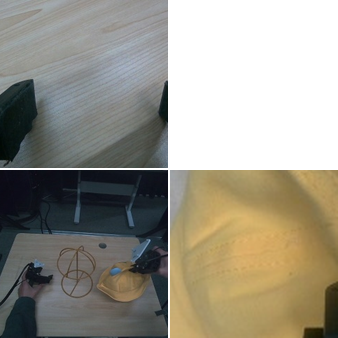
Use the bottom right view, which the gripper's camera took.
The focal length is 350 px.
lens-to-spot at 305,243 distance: 13 cm
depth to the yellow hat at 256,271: 14 cm
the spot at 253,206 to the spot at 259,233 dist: 1 cm
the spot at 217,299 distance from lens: 15 cm
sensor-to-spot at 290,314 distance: 13 cm
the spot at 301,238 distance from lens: 13 cm
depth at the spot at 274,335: 14 cm
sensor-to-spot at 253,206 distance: 14 cm
